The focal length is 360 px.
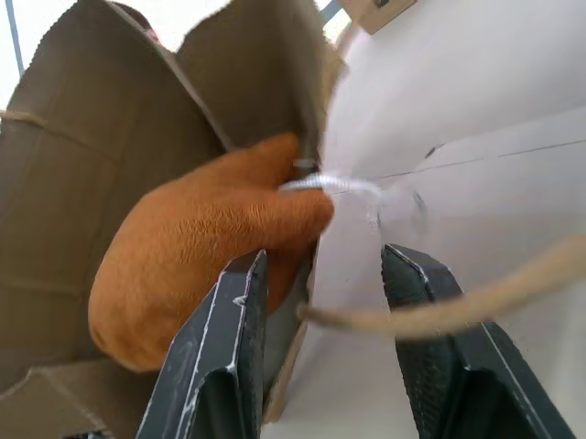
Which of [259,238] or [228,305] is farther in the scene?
[259,238]

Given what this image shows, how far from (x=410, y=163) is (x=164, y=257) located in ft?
0.645

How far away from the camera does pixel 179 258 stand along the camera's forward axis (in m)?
0.104

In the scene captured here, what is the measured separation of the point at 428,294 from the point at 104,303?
0.098 metres

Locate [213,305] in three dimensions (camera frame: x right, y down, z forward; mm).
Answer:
(-14, 17, 70)

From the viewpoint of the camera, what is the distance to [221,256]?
104mm

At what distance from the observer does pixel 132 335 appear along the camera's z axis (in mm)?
112

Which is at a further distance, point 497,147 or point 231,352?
point 497,147

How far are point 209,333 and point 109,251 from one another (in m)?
0.081

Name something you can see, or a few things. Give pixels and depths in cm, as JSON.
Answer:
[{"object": "orange toy", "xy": [201, 266], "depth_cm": 10.4}]

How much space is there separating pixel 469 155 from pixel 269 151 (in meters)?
0.129

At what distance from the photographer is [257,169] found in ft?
0.456

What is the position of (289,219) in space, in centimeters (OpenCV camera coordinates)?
(0.1, 0.0, 10.9)

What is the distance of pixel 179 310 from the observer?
0.106 m

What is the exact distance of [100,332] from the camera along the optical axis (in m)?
0.117

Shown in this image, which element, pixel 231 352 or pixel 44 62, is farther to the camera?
pixel 44 62

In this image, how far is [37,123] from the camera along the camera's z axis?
0.195 metres

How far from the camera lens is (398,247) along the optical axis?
94mm
